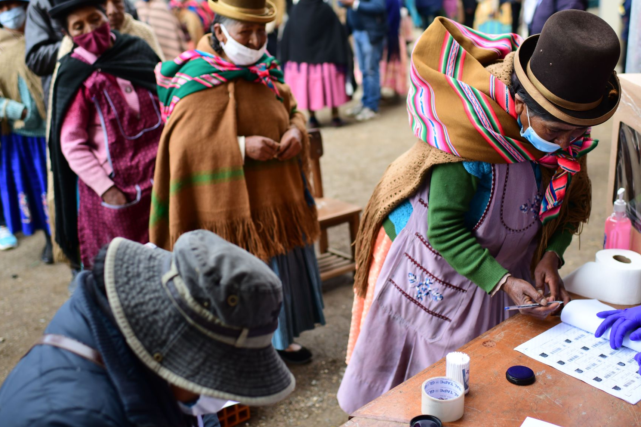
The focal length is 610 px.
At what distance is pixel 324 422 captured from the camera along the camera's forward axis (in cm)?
271

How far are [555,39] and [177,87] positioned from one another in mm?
1582

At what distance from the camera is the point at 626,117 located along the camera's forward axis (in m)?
2.08

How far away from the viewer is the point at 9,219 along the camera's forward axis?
14.9 ft

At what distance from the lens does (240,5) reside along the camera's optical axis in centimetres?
245

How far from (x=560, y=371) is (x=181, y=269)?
1.09 m

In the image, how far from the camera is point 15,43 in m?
3.96

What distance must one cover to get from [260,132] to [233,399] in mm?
1843

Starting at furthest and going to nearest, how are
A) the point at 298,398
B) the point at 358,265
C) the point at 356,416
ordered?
1. the point at 298,398
2. the point at 358,265
3. the point at 356,416

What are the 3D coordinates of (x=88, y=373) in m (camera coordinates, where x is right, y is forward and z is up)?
(-0.37, 0.99, -0.26)

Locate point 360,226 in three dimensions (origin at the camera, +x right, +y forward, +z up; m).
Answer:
(0.15, 2.26, -0.05)

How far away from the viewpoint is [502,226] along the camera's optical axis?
6.20 feet

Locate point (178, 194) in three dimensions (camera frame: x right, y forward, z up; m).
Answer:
(-0.60, 2.58, 0.08)

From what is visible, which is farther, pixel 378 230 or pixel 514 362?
pixel 378 230

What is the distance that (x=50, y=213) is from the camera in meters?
3.39

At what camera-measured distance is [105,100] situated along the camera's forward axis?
2.90 meters

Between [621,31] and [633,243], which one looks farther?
[621,31]

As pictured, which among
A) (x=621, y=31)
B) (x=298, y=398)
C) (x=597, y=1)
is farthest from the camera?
(x=597, y=1)

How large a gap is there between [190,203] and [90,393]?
171 cm

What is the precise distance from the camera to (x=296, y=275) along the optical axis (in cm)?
300

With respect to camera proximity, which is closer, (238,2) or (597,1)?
(238,2)

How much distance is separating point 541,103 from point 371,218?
2.50ft

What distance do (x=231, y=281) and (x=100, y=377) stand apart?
268 millimetres
